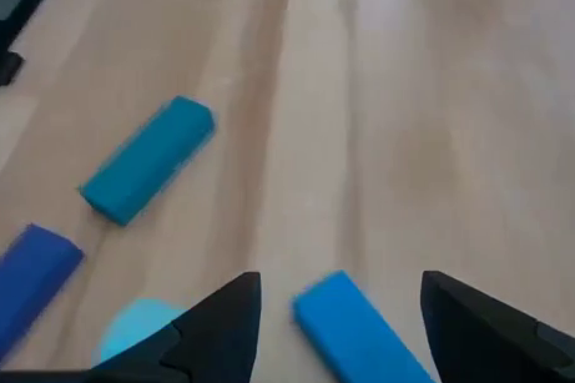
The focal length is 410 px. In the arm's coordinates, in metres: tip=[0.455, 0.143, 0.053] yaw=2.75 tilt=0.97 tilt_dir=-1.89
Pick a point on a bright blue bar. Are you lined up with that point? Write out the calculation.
Bright blue bar: at (369, 352)
Spot straight below the gripper: (343, 334)
Gap right in the image ~ 0.008 m
Gap up in the image ~ -0.006 m
Image right, in the arm's axes = (cos(yaw), sin(yaw)) = (cos(2.75), sin(2.75)) = (-0.924, 0.382)
Image up, in the arm's axes = (-sin(yaw), cos(yaw)) = (-0.382, -0.924)
Move = gap right * image right + gap up * image up = 0.008 * (-0.924, 0.382) + (-0.006) * (-0.382, -0.924) = (-0.005, 0.009) m
Target = tip + move = (0.455, 0.143) + (-0.005, 0.009) = (0.450, 0.152) m
Distance to move = sqrt((-0.005)**2 + 0.009**2) = 0.010 m
Lined up (within 0.02 m)? 0.010 < 0.02, so yes
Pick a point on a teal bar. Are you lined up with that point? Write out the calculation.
Teal bar: at (145, 159)
Spot straight below the gripper: (343, 334)
Gap right in the image ~ -0.089 m
Gap up in the image ~ 0.084 m
Image right, in the arm's axes = (cos(yaw), sin(yaw)) = (cos(2.75), sin(2.75)) = (-0.924, 0.382)
Image up, in the arm's axes = (-sin(yaw), cos(yaw)) = (-0.382, -0.924)
Move = gap right * image right + gap up * image up = -0.089 * (-0.924, 0.382) + 0.084 * (-0.382, -0.924) = (0.050, -0.112) m
Target = tip + move = (0.455, 0.143) + (0.050, -0.112) = (0.505, 0.031) m
Distance to move = sqrt(0.050**2 + (-0.112)**2) = 0.123 m
Lined up (within 0.02 m)? 0.123 >= 0.02, so no
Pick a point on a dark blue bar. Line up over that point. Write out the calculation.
Dark blue bar: at (8, 296)
Spot straight below the gripper: (343, 334)
Gap right in the image ~ -0.130 m
Gap up in the image ~ 0.017 m
Image right, in the arm's axes = (cos(yaw), sin(yaw)) = (cos(2.75), sin(2.75)) = (-0.924, 0.382)
Image up, in the arm's axes = (-sin(yaw), cos(yaw)) = (-0.382, -0.924)
Move = gap right * image right + gap up * image up = -0.130 * (-0.924, 0.382) + 0.017 * (-0.382, -0.924) = (0.114, -0.065) m
Target = tip + move = (0.455, 0.143) + (0.114, -0.065) = (0.569, 0.078) m
Distance to move = sqrt(0.114**2 + (-0.065)**2) = 0.131 m
Lined up before moving (within 0.02 m)? 0.131 >= 0.02, so no
